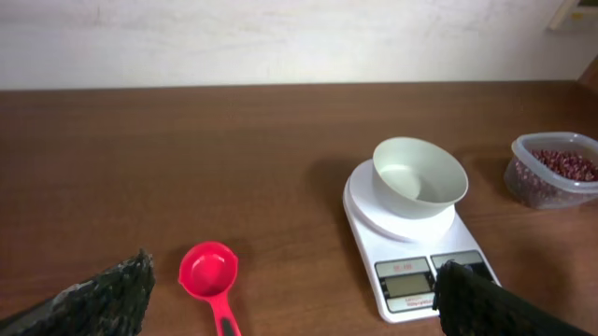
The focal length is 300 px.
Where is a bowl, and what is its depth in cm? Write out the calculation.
Pixel: (420, 176)
Edges: (373, 177), (466, 177)
Span in pixels = 466 - 373 = 93 px
True span ~ 12.1 cm
Depth = focal length * true span / span in pixels = 300 * 12.1 / 93 = 39.0 cm
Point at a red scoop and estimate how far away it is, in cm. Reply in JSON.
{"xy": [210, 261], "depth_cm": 33.6}
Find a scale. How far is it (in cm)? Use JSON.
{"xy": [407, 246], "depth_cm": 36.9}
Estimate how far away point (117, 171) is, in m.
0.43
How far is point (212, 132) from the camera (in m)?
0.52
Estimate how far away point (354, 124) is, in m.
0.59
